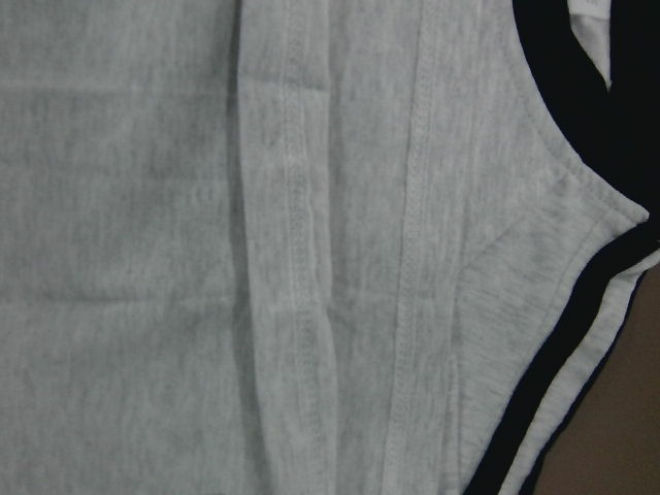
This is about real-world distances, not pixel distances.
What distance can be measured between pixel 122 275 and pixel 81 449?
0.193 feet

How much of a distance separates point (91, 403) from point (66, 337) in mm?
23

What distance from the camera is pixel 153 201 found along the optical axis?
0.15 m

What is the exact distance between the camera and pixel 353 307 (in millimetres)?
166

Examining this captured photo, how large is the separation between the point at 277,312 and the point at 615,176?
13.4 centimetres

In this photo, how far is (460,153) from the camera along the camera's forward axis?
16.7 cm

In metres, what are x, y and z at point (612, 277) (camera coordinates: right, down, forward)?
(0.107, 0.012, 0.182)

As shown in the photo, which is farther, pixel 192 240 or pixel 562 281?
pixel 562 281

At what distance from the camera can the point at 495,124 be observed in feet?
0.56

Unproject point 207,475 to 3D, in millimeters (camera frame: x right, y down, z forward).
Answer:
(-42, 79, 163)

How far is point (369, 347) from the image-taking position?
0.17 meters

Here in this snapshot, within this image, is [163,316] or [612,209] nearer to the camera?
[163,316]

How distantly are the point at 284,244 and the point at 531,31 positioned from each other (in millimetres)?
114

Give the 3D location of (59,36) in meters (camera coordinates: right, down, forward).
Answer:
(-0.081, -0.063, 0.142)

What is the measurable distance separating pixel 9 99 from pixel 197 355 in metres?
0.10

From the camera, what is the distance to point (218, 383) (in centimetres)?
16.1

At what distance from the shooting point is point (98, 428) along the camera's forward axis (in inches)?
6.11

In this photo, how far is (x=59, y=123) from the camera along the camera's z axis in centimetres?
14.5

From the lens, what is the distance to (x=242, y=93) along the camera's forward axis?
152mm

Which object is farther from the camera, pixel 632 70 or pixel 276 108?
pixel 632 70

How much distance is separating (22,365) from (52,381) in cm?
1.0
